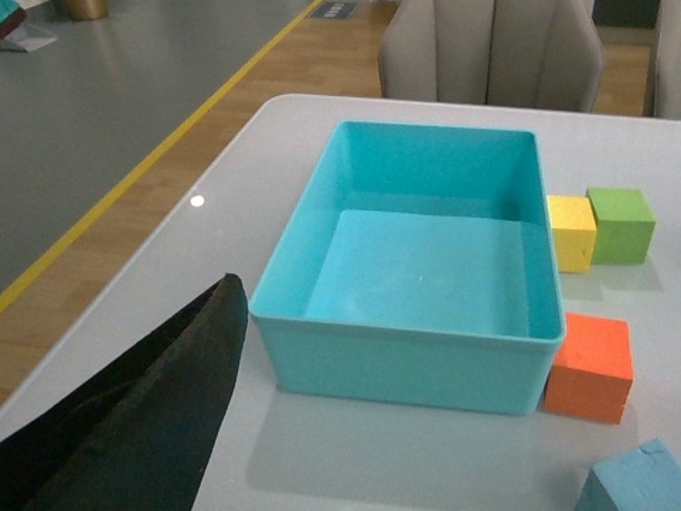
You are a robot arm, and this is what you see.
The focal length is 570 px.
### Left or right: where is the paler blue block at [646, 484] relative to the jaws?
right

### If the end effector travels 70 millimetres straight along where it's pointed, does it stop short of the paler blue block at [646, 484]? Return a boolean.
true

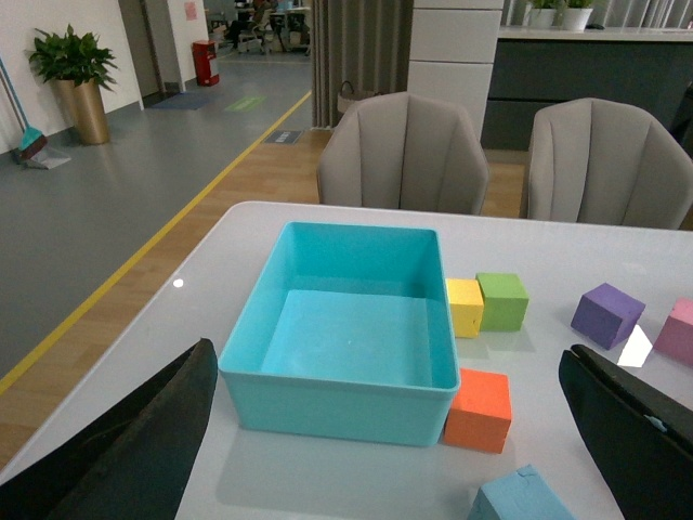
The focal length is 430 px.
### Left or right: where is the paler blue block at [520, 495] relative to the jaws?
right

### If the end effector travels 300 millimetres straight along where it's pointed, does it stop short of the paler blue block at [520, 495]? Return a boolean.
false

